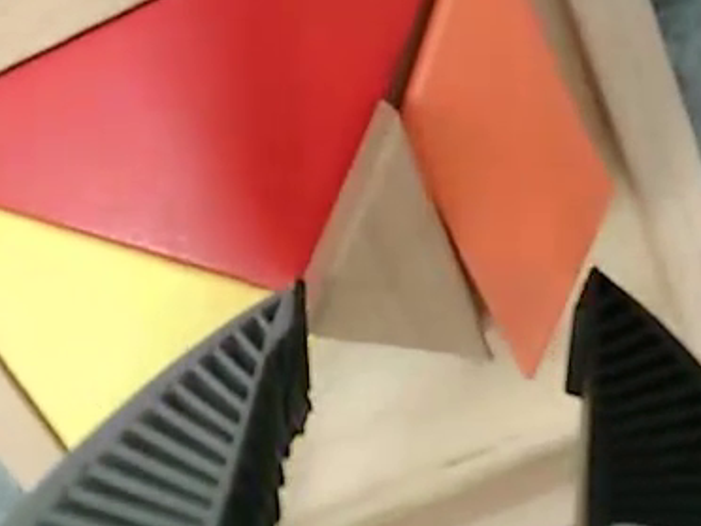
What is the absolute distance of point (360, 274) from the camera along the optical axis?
0.119m

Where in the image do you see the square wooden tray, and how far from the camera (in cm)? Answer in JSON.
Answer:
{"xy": [649, 31], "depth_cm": 11.6}

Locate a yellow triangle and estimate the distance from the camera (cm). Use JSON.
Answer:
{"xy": [63, 302], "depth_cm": 12.9}

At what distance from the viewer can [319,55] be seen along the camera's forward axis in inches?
4.37

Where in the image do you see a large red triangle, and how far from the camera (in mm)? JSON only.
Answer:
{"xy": [195, 115], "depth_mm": 115}

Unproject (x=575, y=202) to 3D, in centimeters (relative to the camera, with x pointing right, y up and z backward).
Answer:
(3.3, 0.9, -12.6)

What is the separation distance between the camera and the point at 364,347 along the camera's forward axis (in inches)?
5.44

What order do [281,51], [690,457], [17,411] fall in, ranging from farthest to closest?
[17,411]
[281,51]
[690,457]

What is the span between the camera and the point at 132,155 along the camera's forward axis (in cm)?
11.8

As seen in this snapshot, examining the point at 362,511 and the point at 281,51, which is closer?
the point at 281,51

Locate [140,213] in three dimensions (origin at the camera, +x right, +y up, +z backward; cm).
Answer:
(-2.9, 0.7, -12.1)

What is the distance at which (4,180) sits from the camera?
0.391 feet

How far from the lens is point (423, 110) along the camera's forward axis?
0.115m

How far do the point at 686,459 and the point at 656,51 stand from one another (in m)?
0.058

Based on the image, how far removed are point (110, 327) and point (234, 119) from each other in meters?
0.038

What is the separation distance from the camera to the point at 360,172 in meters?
0.115

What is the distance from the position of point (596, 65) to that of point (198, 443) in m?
0.073

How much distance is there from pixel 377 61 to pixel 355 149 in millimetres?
13

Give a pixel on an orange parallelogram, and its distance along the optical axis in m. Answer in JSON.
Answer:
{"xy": [504, 134], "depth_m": 0.119}

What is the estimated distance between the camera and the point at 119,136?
0.117 meters
